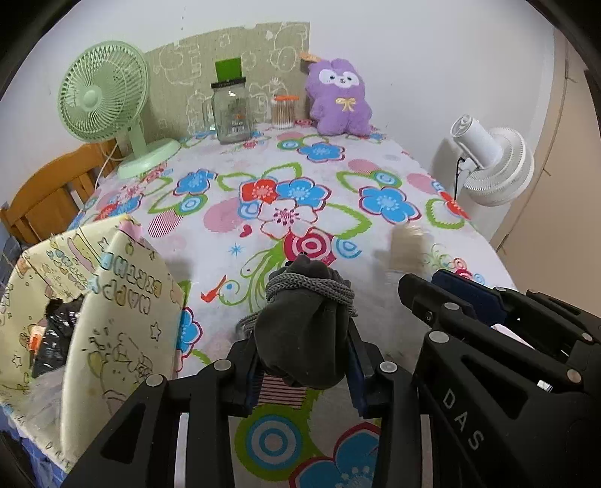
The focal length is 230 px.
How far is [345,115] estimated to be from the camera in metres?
0.400

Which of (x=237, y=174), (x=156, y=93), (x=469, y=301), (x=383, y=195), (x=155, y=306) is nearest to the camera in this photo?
(x=469, y=301)

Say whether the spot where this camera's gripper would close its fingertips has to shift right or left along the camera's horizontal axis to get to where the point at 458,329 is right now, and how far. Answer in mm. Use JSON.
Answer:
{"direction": "right", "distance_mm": 58}

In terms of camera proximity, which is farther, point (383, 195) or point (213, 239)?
point (383, 195)

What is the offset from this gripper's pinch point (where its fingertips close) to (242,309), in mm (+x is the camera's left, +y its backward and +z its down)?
(49, -52, 4)

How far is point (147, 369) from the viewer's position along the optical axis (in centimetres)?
10.7

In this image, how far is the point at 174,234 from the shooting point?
0.244 metres

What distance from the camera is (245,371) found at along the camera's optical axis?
76 millimetres

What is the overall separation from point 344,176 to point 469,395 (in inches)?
12.49

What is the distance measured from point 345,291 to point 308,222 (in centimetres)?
16.1

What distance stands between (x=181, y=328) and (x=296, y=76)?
585 mm

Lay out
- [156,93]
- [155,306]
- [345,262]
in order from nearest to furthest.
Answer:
[155,306]
[345,262]
[156,93]

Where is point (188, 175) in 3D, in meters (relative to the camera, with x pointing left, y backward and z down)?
(0.194, -0.340, -0.148)

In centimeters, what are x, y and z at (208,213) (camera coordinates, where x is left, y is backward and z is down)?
(11.8, -26.7, -6.1)

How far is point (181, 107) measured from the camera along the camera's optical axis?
0.435 m

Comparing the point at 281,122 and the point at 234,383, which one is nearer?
the point at 234,383

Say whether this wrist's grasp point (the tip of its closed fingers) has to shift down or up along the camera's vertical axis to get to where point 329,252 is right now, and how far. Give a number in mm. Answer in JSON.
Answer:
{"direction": "up", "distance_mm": 45}

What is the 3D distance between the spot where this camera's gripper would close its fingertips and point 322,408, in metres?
0.065

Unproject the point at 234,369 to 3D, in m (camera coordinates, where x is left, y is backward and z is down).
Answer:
(0.025, -0.076, 0.039)

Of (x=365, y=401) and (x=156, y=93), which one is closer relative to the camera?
(x=365, y=401)

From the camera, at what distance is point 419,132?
0.576 meters

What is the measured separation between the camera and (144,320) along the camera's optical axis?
0.383 ft

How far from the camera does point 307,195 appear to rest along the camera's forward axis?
11.08 inches

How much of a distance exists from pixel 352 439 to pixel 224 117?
1.685ft

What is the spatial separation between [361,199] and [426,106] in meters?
0.543

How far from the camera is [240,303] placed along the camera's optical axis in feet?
0.613

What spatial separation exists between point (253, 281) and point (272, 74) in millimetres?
526
